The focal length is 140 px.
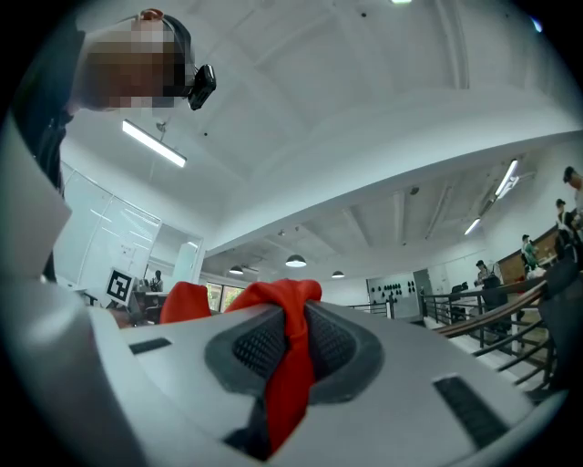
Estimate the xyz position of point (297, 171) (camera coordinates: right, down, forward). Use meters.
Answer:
(0.018, -0.915, 1.966)

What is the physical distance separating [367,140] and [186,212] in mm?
3755

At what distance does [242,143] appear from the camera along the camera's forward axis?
7.856 feet

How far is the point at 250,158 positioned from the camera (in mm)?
2691

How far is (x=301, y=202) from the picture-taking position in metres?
1.597

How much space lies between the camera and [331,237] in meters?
5.840

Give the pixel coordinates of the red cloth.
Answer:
(289, 373)

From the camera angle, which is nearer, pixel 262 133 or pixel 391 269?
pixel 262 133

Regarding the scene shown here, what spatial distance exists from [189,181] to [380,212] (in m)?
5.759

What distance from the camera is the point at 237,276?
6.359m

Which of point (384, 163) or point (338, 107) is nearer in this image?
point (384, 163)

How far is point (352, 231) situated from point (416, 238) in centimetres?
351.8

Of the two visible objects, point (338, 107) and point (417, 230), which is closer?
point (338, 107)

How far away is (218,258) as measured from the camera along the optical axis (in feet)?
19.137

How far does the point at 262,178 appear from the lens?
8.601ft

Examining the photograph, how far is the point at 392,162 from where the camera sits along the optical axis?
108.9 centimetres

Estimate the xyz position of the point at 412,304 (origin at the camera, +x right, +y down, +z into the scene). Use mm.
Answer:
(6259, 3906, 5603)

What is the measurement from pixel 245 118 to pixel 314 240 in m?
4.821
